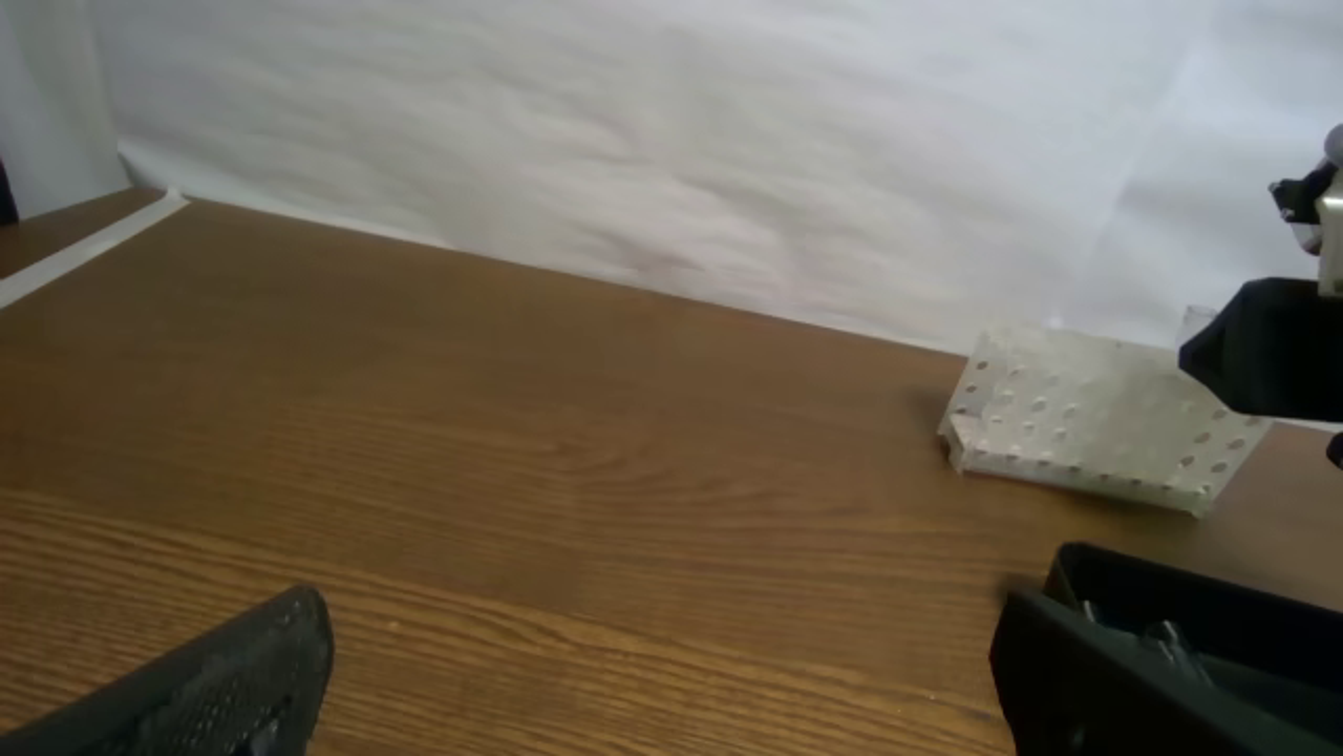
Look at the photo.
How far is the rack at pixel (1102, 414) away from the tray at pixel (1207, 620) (cm)?
Answer: about 14.2 cm
Would a ruler show the rack at pixel (1102, 414) as wider than 5 cm? (yes/no)
Answer: yes
The tray at pixel (1207, 620) is how far from the camera (cm)?
Answer: about 33.7 cm
Tell me the distance between the camera and the rack at pixel (1102, 414). Give it in cm.
Answer: about 43.9 cm
